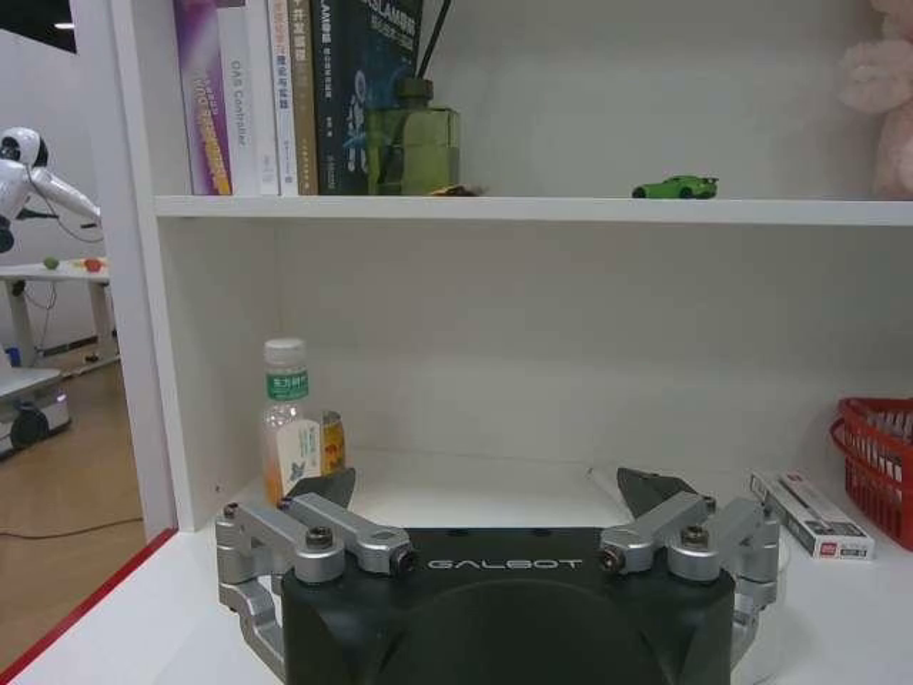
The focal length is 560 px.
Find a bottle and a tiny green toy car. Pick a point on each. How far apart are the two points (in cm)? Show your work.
Bottle: at (414, 136), depth ≈ 56.7 cm
Tiny green toy car: at (679, 186), depth ≈ 54.0 cm
Offset in the image plane ≈ 26.5 cm
Depth offset = 56.7 - 54.0 = 2.7 cm
Straight-line distance = √(offset in the image plane² + depth offset²) = √(26.5² + 2.7²) = 26.6 cm
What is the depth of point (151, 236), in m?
0.514
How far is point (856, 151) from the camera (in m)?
0.624
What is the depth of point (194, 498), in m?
0.587
